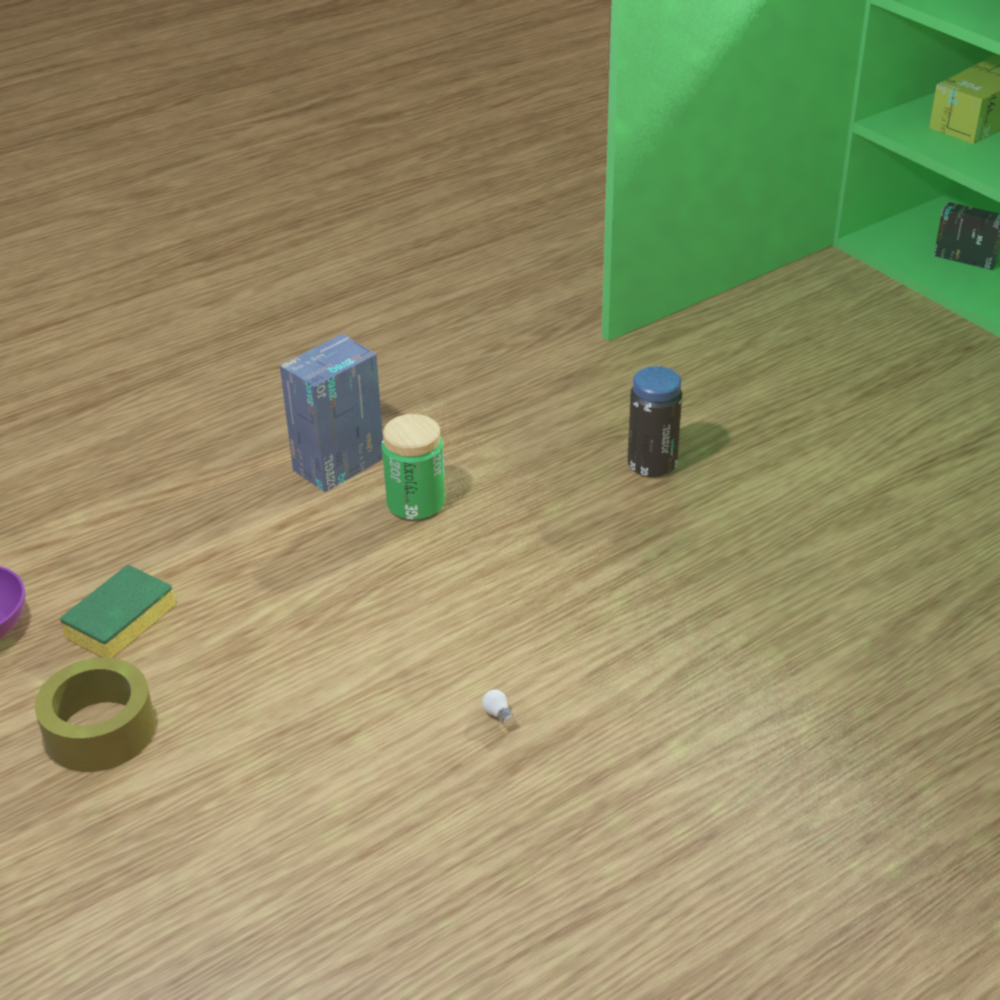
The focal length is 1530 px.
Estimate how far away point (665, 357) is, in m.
2.029
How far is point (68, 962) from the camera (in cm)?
131.2
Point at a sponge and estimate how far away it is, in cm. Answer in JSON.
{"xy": [117, 611], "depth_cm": 161.5}
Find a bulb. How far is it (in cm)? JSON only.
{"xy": [498, 706], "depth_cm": 151.2}
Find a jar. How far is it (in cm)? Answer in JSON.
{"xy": [654, 421], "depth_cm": 177.0}
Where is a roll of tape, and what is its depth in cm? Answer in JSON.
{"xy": [106, 735], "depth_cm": 145.6}
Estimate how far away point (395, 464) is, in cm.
172.1
